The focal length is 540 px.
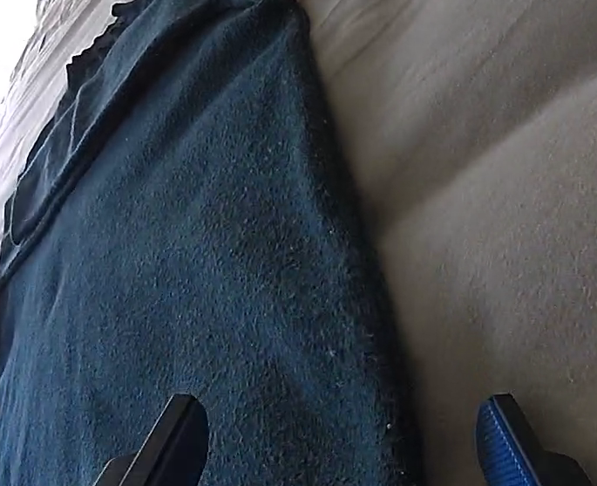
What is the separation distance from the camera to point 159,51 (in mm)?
388

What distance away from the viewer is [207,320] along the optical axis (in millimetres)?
240

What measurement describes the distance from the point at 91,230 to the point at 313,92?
23.2cm

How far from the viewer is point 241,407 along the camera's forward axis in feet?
0.669

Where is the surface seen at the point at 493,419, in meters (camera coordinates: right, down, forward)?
(0.040, 0.036, 0.102)

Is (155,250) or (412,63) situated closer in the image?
(412,63)

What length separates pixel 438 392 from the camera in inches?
5.91

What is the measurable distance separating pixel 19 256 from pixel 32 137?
265mm

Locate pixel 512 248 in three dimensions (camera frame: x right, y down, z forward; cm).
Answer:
(6.2, 0.1, 14.9)

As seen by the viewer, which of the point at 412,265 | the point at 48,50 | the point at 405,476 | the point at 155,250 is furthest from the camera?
the point at 48,50

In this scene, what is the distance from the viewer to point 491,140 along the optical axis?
16.7 cm

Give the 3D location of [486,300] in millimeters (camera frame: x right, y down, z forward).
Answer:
(54, 16, 149)

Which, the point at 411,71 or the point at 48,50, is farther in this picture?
the point at 48,50

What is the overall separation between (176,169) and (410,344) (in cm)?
20.4

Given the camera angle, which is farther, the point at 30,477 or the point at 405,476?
the point at 30,477

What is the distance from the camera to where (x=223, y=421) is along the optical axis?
8.21 inches

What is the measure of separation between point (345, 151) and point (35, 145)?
1.837ft

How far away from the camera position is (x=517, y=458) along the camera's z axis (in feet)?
0.287

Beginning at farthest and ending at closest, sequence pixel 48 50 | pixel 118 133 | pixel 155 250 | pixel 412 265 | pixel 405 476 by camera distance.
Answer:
pixel 48 50
pixel 118 133
pixel 155 250
pixel 412 265
pixel 405 476

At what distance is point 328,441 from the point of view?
0.551ft

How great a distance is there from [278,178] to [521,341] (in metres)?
0.133

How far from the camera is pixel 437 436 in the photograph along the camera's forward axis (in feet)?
0.475

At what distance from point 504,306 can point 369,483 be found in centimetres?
6.6
